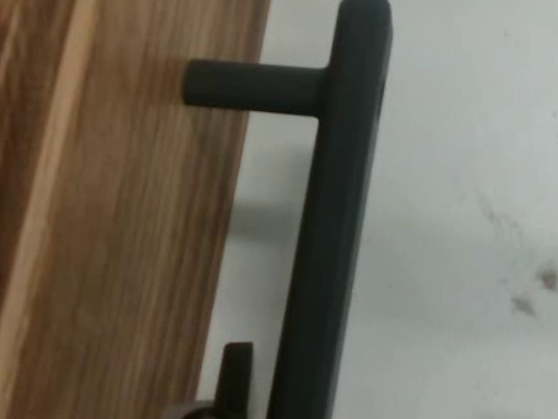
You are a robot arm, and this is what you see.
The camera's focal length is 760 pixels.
Q: Compared with the straight metal bar handle at (331, 241), is the spot at (391, 360) farther from the camera? Answer yes or no.
A: Yes.
Q: Could you estimate how far the spot at (408, 249) is from the camera?
A: 262 millimeters.
Q: Work out how far the spot at (314, 130) is from the camera's viewpoint.
A: 281 millimeters.
Q: distance from camera to the spot at (263, 144)?
A: 284 millimeters.
Q: Compare the depth of the spot at (498, 302) and the spot at (114, 96). Which is farther?
A: The spot at (498, 302).
Q: I want to know how far the spot at (172, 279) is from the camera.
A: 228 millimeters.
